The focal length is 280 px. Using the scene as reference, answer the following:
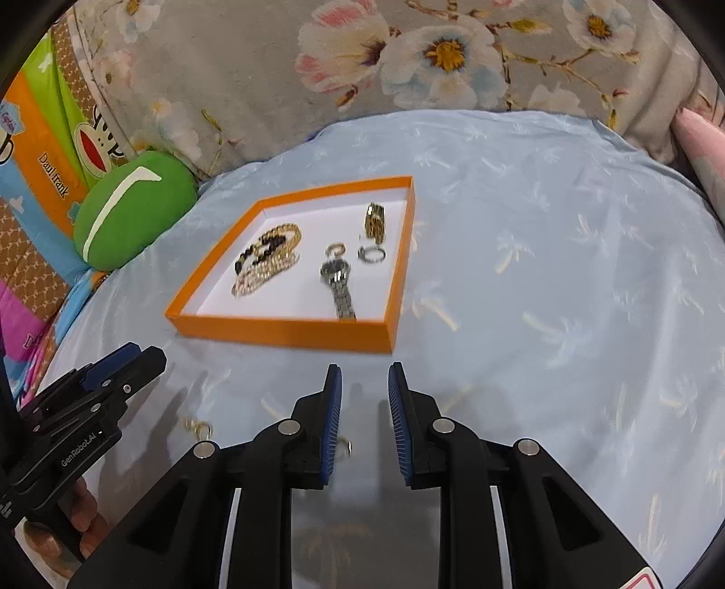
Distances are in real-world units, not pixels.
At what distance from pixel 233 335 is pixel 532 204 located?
1.029 feet

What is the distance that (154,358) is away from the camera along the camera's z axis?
13.9 centimetres

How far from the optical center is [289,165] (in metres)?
0.45

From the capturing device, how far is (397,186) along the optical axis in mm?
293

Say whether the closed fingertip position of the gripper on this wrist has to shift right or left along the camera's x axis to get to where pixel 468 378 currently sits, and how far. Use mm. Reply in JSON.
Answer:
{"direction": "right", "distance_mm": 58}

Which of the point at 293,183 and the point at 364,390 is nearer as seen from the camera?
the point at 364,390

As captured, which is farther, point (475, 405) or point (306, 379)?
point (306, 379)

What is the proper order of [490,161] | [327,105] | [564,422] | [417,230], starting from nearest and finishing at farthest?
[564,422], [417,230], [490,161], [327,105]

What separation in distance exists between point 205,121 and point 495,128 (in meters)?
0.56

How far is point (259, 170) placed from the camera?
18.44 inches

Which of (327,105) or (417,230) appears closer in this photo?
(417,230)

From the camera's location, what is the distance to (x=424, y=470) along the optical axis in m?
0.07

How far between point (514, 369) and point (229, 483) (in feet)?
0.49

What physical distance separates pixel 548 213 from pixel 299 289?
259 millimetres

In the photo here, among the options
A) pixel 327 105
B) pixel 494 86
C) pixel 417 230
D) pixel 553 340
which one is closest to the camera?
pixel 553 340

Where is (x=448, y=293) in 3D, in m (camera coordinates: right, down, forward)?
(0.062, -0.008, 0.198)

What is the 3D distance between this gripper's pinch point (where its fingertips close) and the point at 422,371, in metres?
0.04

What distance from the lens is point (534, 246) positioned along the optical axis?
0.686ft

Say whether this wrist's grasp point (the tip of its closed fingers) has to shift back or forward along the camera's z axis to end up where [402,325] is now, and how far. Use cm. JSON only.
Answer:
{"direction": "forward", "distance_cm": 5.8}

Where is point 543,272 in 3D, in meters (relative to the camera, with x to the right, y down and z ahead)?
(0.140, -0.025, 0.187)

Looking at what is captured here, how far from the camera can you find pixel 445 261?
0.22 meters

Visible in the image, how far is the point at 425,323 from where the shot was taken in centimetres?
18.4

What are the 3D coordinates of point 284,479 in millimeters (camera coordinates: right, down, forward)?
(-20, 44, 59)

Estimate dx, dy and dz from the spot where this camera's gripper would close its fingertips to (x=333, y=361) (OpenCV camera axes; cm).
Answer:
(-2.1, 0.0, 5.0)

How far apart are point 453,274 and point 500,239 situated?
6.4 centimetres

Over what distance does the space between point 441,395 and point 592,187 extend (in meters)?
0.31

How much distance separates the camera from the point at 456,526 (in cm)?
4.3
